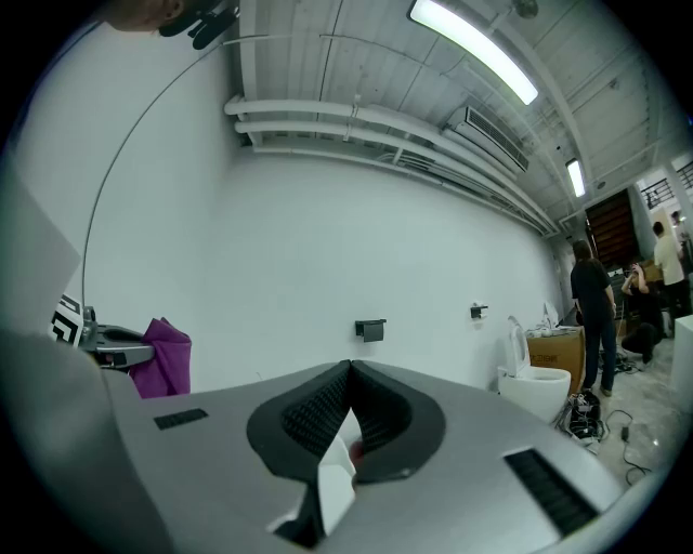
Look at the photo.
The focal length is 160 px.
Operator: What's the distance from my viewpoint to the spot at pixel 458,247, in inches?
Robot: 58.9
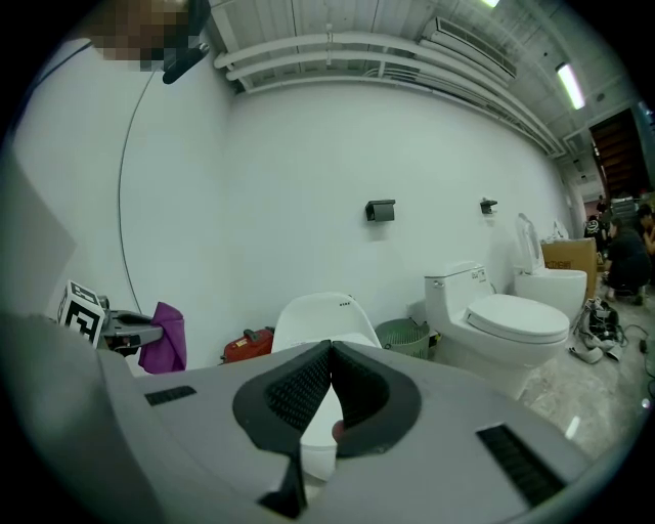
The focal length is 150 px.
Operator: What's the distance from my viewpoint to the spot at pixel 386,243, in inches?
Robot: 40.5
